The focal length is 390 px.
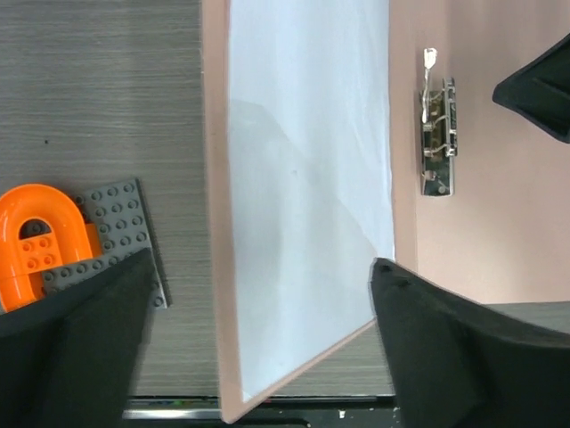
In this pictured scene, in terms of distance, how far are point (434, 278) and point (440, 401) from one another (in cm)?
30.5

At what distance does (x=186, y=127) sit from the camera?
366 millimetres

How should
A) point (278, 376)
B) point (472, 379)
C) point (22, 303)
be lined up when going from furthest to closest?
point (22, 303) > point (278, 376) > point (472, 379)

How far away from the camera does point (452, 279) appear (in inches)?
14.78

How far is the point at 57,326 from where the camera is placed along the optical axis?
77 mm

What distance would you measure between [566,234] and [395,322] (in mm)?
348

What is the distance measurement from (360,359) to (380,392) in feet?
0.129

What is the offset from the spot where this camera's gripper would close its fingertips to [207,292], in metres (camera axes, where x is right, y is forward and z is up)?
(-0.067, 0.226, -0.059)

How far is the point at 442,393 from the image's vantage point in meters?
0.090

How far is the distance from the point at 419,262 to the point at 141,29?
348 mm

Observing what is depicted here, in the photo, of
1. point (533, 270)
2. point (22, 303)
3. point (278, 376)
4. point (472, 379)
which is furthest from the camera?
point (533, 270)

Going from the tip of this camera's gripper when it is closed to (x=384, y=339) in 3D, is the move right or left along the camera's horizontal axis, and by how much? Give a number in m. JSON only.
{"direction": "right", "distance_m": 0.042}

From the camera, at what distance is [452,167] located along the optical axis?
36.8 centimetres

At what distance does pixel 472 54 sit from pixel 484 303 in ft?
0.780

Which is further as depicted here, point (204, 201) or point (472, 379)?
point (204, 201)

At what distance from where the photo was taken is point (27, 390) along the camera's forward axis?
0.067 meters

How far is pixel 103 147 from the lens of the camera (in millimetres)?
365

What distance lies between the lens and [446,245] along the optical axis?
14.71 inches

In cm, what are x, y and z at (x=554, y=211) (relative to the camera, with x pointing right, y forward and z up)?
(25.8, 37.4, 0.2)

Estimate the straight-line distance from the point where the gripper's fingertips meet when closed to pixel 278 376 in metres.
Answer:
0.101

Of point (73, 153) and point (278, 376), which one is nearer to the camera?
point (278, 376)

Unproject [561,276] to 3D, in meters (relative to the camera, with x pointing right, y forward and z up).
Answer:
(0.267, 0.377, -0.061)

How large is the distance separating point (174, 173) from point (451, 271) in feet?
0.933

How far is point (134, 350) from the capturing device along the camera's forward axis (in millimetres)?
125

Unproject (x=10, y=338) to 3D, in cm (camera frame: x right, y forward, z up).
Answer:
(-4.7, 6.4, -2.1)

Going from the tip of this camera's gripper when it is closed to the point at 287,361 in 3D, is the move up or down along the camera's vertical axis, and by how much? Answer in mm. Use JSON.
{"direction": "down", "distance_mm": 68}

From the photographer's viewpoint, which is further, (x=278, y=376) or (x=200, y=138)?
(x=200, y=138)
